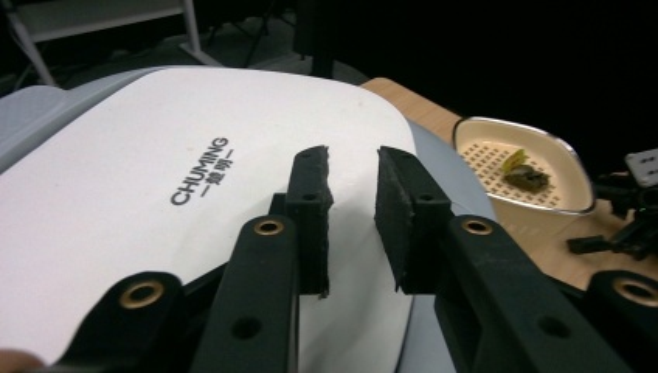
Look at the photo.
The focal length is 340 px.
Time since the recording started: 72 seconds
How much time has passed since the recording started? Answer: 72 seconds
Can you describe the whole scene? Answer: A dark two-jawed gripper reaches over a large pale surface with printed lettering. To the right, a shallow basket sits on a wooden surface beside some dark mechanical parts, and the background is mostly dark with some pale furniture legs at the upper left.
Give the 3D distance separating point (526, 271) and the spot @ (155, 193). Answer: about 11.3 cm
Along the viewing direction, how far away is the spot @ (155, 193)? Answer: about 11.8 cm
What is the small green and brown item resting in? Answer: It is resting in the basket with holes in its base, on the right.
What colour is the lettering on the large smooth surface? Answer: The lettering is dark grey.
